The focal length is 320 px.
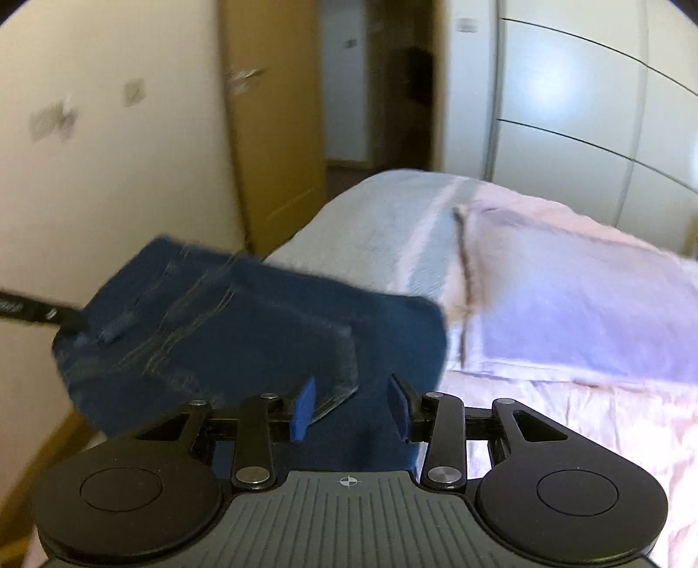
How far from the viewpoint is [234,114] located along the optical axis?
124.3 cm

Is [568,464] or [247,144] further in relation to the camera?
[247,144]

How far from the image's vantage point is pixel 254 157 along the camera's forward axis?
144.0cm

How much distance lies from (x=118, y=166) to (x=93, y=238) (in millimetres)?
282

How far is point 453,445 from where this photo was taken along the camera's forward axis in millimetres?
68

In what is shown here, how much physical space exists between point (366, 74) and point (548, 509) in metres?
2.986

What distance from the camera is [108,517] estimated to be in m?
0.035

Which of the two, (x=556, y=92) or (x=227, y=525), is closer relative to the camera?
(x=227, y=525)

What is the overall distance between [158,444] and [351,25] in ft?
9.946

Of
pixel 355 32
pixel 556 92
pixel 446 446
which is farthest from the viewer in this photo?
pixel 355 32

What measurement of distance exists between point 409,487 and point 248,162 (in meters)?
1.619

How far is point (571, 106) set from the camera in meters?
1.069

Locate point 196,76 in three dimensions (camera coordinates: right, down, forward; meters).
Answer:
(-0.650, -0.966, 1.038)

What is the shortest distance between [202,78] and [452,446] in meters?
1.558

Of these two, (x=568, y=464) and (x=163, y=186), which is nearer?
(x=568, y=464)

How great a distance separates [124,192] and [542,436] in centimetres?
134.1

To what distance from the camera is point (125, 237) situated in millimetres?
1019

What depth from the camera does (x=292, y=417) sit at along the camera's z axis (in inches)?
3.60

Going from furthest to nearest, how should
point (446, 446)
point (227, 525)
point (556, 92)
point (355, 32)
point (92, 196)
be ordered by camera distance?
point (355, 32) > point (556, 92) > point (92, 196) > point (446, 446) > point (227, 525)

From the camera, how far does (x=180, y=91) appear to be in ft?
3.317

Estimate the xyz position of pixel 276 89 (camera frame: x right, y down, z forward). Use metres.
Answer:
(-0.363, -1.071, 1.365)

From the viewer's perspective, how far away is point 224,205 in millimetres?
1416

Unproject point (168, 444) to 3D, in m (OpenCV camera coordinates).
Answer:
(-0.042, 0.033, 0.062)
